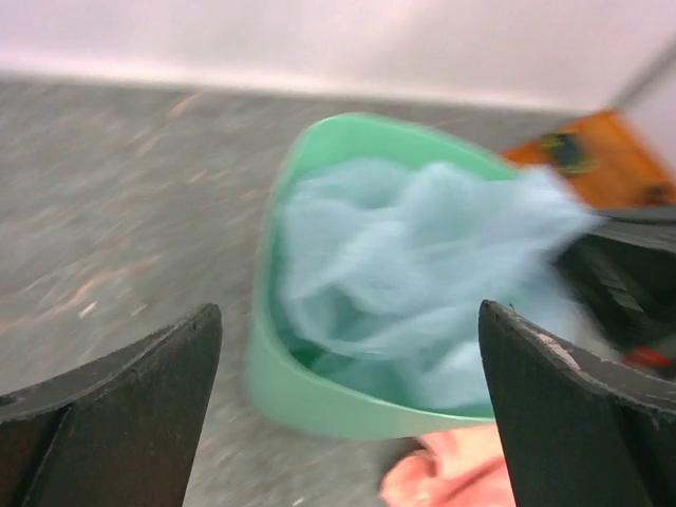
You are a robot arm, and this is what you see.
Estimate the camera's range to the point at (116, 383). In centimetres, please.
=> 8.5 centimeters
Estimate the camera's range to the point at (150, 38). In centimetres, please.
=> 60.2 centimeters
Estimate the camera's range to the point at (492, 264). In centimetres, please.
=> 24.1 centimeters
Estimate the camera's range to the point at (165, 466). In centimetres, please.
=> 10.5 centimeters
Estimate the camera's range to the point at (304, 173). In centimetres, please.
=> 31.8 centimeters
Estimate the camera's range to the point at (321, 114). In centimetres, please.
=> 66.4 centimeters
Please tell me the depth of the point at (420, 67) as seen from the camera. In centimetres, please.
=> 73.4 centimeters
